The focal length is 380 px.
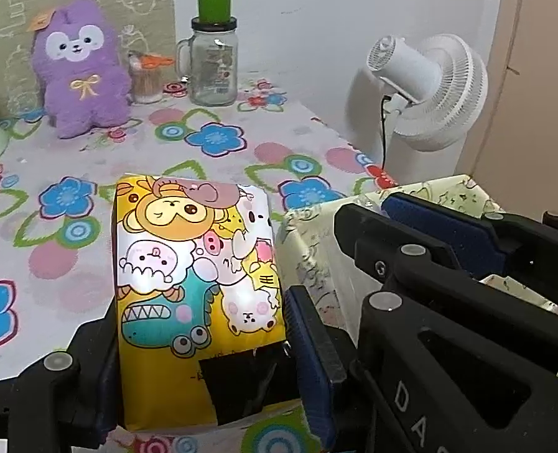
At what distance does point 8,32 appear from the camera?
458 millimetres

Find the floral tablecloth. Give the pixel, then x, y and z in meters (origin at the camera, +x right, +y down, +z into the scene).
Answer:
(82,255), at (-0.194, 0.032, 0.347)

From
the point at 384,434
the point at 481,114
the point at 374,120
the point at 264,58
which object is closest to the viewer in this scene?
the point at 384,434

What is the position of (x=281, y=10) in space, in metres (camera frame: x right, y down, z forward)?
(0.020, -0.439, 0.700)

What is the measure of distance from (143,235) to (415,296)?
0.073 meters

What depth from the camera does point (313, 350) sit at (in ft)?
0.288

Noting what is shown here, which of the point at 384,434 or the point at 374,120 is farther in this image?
the point at 374,120

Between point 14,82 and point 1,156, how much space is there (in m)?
0.168

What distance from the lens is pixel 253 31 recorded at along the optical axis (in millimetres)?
702

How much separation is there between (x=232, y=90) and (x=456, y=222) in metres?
0.546

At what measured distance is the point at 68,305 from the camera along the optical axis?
0.989ft

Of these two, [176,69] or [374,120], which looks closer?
[176,69]

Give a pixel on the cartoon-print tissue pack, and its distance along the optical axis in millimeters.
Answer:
[197, 292], 97 millimeters

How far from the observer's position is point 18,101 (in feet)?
1.778

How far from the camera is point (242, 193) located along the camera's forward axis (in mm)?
124

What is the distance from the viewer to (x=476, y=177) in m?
1.320

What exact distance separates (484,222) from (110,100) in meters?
0.540

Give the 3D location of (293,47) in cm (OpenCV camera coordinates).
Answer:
(4.2, -38.6, 77.2)

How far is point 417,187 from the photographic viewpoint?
0.314 m
